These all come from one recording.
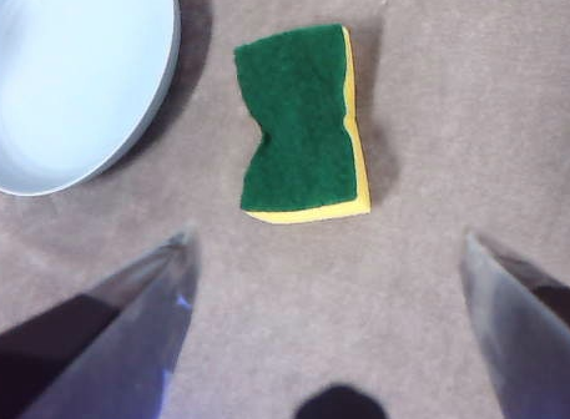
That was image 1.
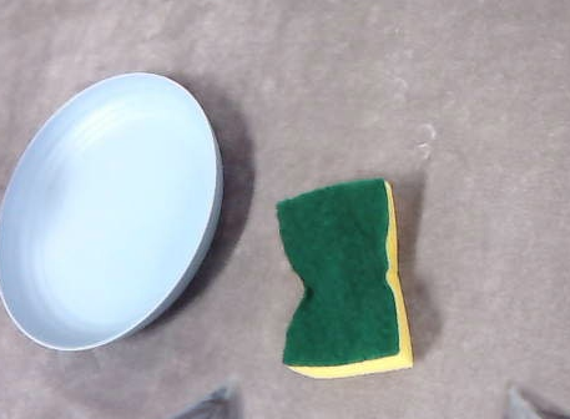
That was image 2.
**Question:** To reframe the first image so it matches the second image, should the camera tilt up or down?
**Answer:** up

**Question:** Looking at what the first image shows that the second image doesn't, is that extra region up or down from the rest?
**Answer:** down

